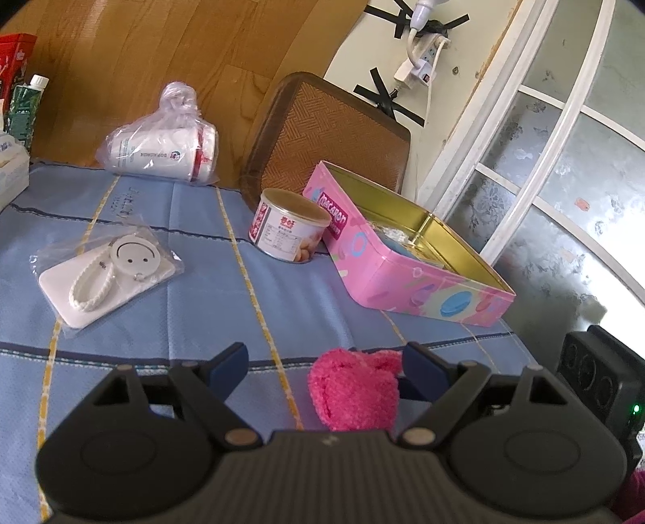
Question: please estimate depth for the round food can
Use cm. Roughly is fine. Answer in a sentence.
Answer: The distance between the lens and the round food can is 30 centimetres.

Question: What's the depth to pixel (472, 223)? Use cm. Roughly is fine. Answer in a sentence.
Answer: From where the picture was taken, pixel (472, 223) is about 70 centimetres away.

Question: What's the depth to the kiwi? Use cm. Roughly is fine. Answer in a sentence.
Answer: This image doesn't seem to have a kiwi in it.

Question: does pixel (221, 86) exceed 70 centimetres in distance from the camera
Answer yes or no.
Answer: no

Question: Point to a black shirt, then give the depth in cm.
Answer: I can't tell, because I don't see any black shirt.

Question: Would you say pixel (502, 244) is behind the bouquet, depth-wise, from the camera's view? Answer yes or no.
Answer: I can't see the bouquet here.

